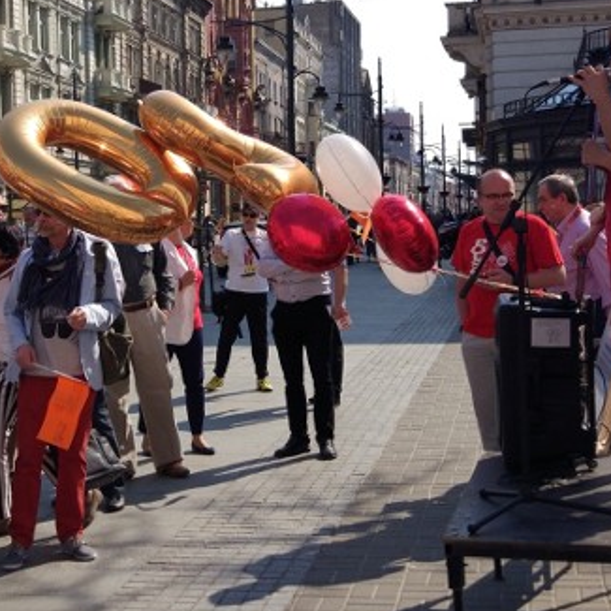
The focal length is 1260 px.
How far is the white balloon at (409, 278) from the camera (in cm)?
614.8
